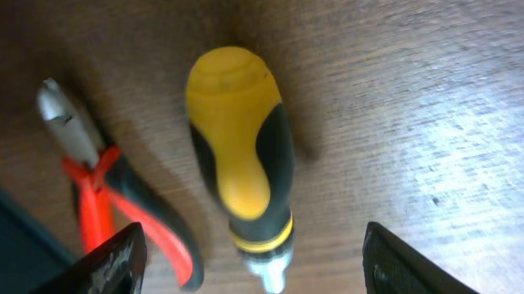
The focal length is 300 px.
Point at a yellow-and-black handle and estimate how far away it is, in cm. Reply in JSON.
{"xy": [239, 124], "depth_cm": 7.4}
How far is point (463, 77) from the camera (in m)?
0.09
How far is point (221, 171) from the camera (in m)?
0.08
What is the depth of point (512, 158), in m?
0.10
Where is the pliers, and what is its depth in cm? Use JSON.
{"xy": [108, 184], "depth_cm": 11.0}
